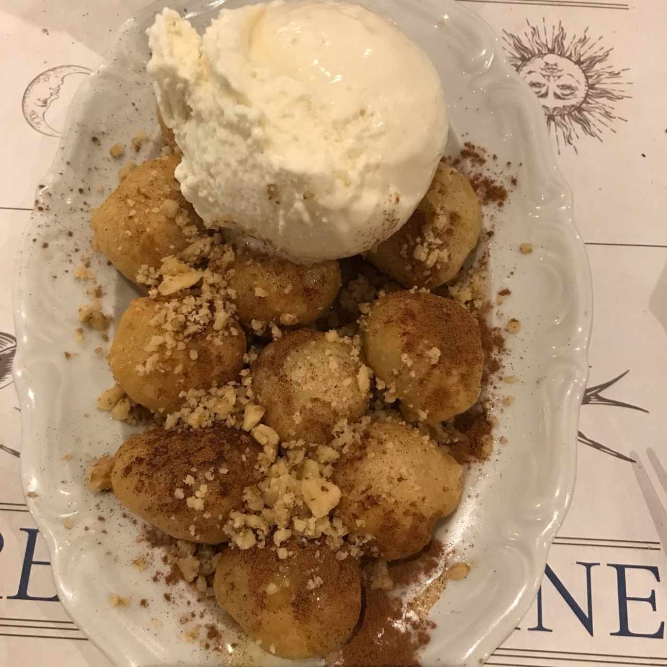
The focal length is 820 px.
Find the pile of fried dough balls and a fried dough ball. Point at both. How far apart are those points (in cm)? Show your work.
Pile of fried dough balls: at (307, 388), depth ≈ 23.8 cm
Fried dough ball: at (291, 597), depth ≈ 22.8 cm
Offset in the image plane ≈ 5.7 cm
Depth offset = 23.8 - 22.8 = 1.0 cm
Straight-line distance = √(offset in the image plane² + depth offset²) = √(5.7² + 1.0²) = 5.8 cm
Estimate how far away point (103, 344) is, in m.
0.256
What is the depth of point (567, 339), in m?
0.249
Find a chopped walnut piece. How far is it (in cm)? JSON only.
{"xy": [320, 496], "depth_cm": 23.1}
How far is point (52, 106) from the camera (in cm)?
30.5
